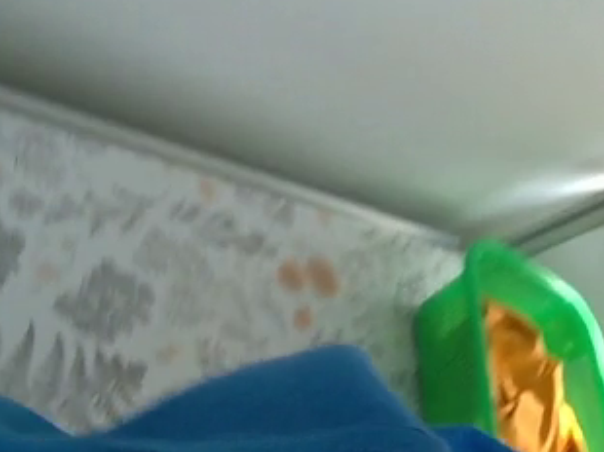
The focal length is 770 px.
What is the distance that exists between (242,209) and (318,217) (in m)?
0.095

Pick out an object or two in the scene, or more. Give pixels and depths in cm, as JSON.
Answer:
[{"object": "orange garment", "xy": [527, 378], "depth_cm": 77.9}, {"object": "basket", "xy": [554, 320], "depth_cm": 85.3}]

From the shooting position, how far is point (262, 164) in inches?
28.15

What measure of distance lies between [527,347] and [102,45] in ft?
1.639

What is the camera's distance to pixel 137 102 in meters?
0.612

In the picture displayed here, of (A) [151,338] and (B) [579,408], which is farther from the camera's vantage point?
(B) [579,408]

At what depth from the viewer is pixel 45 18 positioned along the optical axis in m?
0.520

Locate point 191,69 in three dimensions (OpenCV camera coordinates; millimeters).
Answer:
(-79, -114, 582)

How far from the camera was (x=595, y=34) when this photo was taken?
0.594m

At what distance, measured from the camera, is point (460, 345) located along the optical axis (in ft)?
2.266

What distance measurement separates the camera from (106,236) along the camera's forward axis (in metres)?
0.558

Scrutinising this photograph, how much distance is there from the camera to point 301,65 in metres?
0.592

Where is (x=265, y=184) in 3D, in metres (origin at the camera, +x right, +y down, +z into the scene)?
(-0.030, -0.037, 0.700)

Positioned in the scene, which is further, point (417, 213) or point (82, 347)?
point (417, 213)

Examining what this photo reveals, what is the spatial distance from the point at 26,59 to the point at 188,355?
232 millimetres

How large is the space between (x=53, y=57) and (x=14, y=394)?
0.231 meters

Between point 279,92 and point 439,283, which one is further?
point 439,283

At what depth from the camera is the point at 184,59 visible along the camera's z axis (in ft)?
1.876
